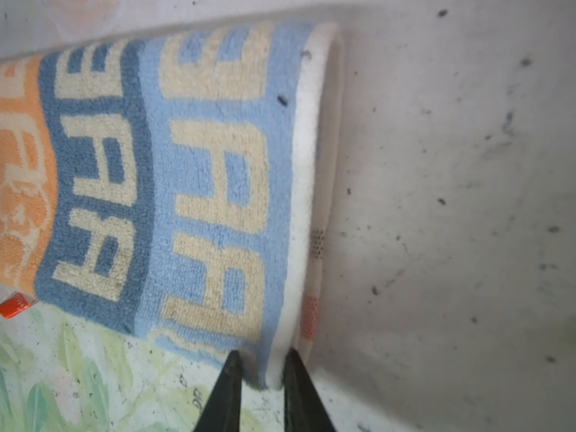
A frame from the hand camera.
Input: To widen the gripper's gap from the towel near (141, 161), is a move to the left or to the right needed?
Output: right
Input: Say whether the towel near (141, 161) appears up or down from the small orange tag near (18, 302) in the image.
Output: up
Input: When the small orange tag near (18, 302) is moved to the towel near (141, 161), does it go right or left in the photo?
Output: right
Input: To reach where the small orange tag near (18, 302) sits, must the towel near (141, 161) move closer to the camera or farther from the camera?
Output: farther
